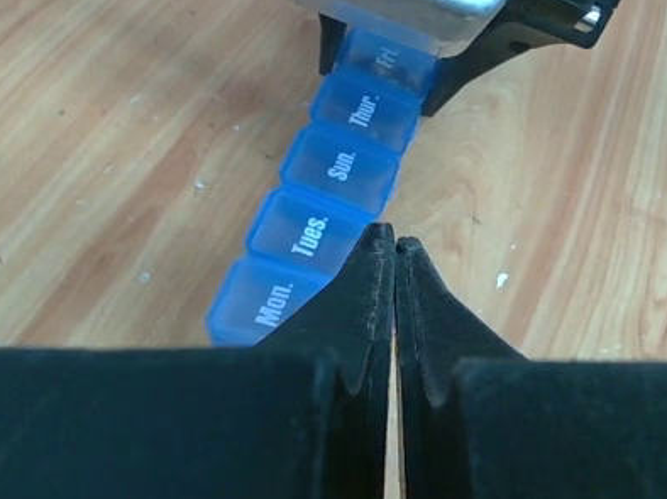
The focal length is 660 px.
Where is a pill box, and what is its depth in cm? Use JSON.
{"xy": [261, 293], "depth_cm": 20.2}
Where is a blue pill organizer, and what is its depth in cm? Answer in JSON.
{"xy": [341, 166], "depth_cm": 23.6}
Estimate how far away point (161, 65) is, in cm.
26.8
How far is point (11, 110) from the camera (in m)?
0.242
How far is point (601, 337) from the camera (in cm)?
25.2
